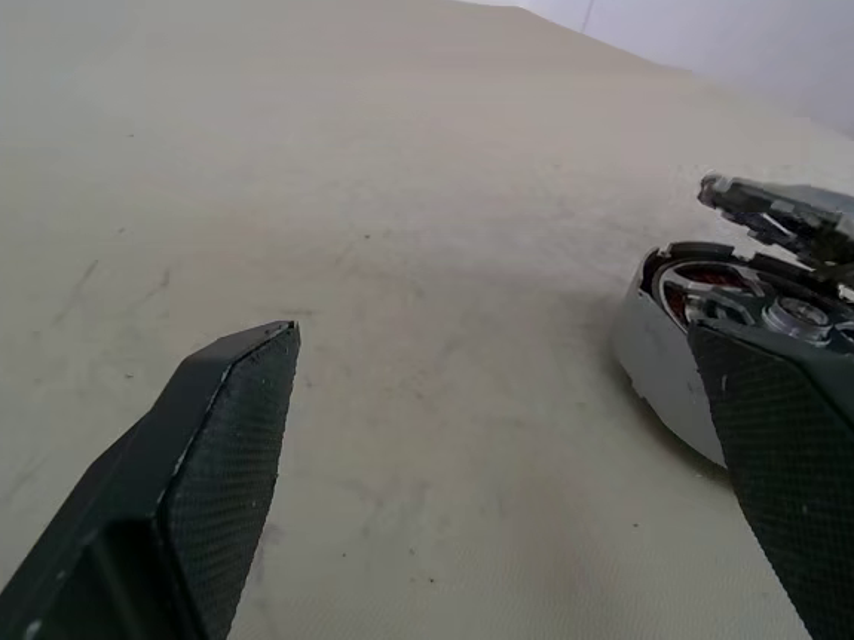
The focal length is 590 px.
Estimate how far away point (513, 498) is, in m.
0.140
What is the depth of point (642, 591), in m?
0.124
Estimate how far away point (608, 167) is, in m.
0.359
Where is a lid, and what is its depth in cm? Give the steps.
Location: (851, 239)
Edges: (798, 259), (820, 189)
Size in the image = √((820 - 798)² + (259 - 189)²) = 73 px
True size ≈ 2.0 cm
Depth = focal length · true size / size in the image = 590 · 2.0 / 73 = 16.2 cm
